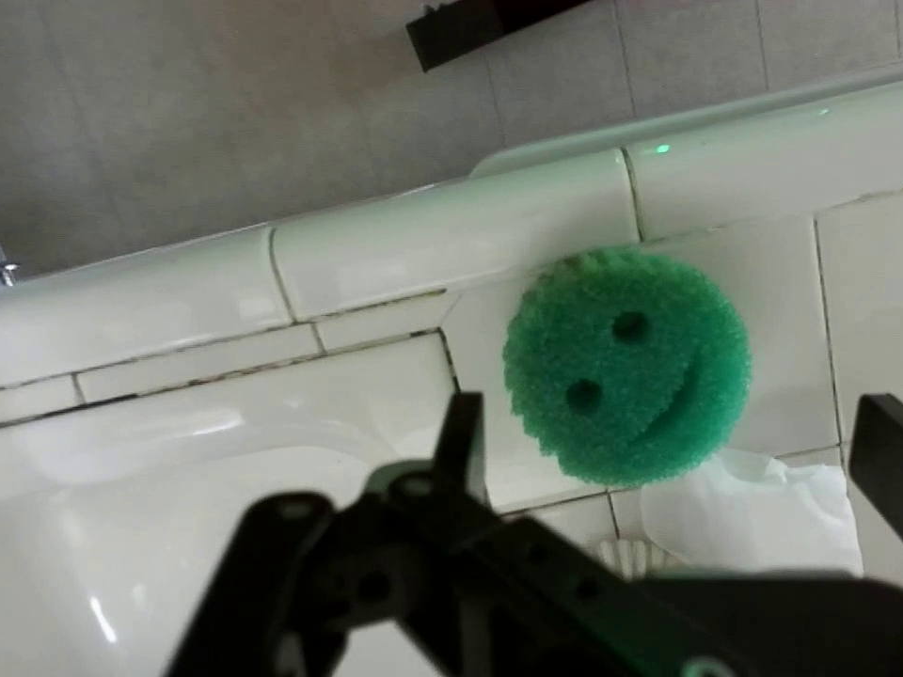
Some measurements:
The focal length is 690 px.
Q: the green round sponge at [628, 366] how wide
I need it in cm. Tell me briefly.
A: About 9.7 centimetres.
